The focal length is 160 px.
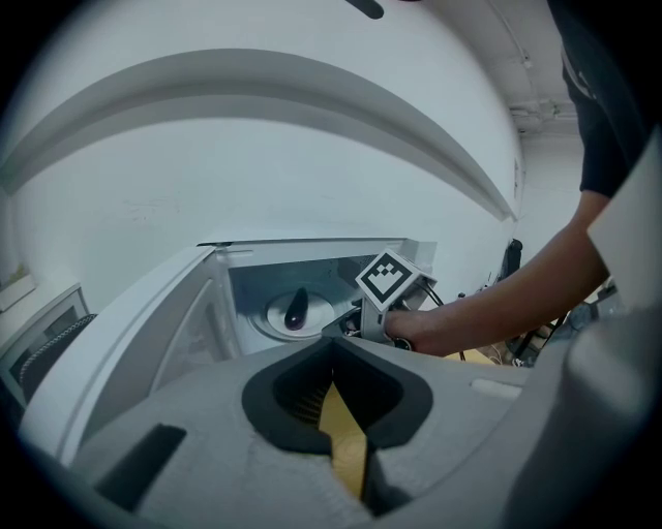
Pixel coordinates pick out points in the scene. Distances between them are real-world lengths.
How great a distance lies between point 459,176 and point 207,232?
1.44m

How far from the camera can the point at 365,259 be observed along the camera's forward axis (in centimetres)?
36.6

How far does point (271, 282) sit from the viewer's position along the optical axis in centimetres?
45.1

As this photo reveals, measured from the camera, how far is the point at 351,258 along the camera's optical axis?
0.41 meters

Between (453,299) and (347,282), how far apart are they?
4.798 ft

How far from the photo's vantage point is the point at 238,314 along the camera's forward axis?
0.33 meters

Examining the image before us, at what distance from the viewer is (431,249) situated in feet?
1.06

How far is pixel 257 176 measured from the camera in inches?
17.12

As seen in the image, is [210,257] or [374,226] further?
[374,226]

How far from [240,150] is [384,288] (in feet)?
1.84

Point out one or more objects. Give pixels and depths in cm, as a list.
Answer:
- eggplant (297, 306): 34.2 cm

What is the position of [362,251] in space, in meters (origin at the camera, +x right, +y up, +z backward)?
(0.052, 0.019, -0.261)

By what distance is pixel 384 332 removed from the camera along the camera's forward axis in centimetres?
16.8

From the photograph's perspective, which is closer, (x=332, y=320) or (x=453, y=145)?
(x=332, y=320)

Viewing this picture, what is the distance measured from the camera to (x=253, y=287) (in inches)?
16.77

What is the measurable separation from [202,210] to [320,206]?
399 mm

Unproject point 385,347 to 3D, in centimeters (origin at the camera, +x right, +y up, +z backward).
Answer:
(3.2, -5.2, -8.5)

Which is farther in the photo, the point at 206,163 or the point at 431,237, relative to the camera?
the point at 431,237
